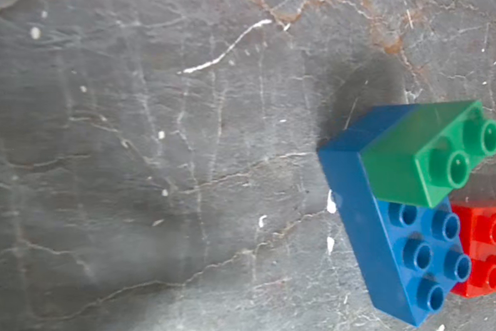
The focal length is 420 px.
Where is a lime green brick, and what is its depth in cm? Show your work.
Location: (418, 162)
Edges: (402, 119), (460, 187)
Size in pixels = √((460 - 402)² + (187 - 119)²) = 89 px
True size ≈ 2.5 cm
Depth = focal length · true size / size in pixels = 420 · 2.5 / 89 = 11.8 cm
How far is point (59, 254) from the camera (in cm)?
10.2
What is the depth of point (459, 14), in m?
0.174
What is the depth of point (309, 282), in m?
0.142
